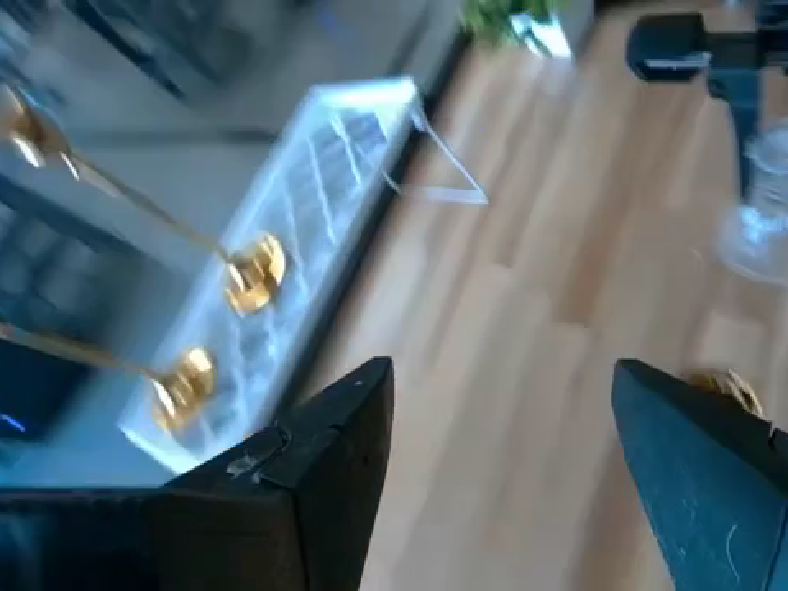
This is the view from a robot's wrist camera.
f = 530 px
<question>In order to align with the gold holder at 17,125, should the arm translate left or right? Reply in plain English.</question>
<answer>From the hand's current position, the gold holder at 17,125 is to the left.</answer>
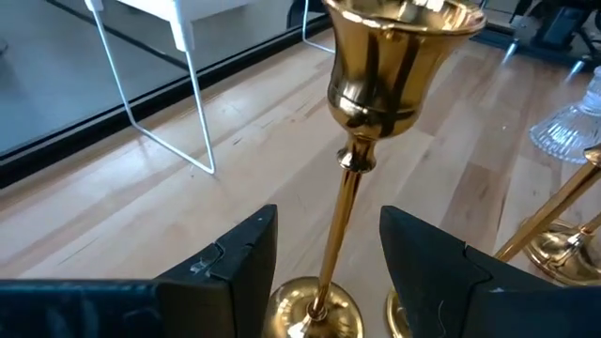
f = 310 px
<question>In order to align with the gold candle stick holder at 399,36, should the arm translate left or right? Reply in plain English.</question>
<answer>From the hand's current position, the gold candle stick holder at 399,36 is to the right.</answer>
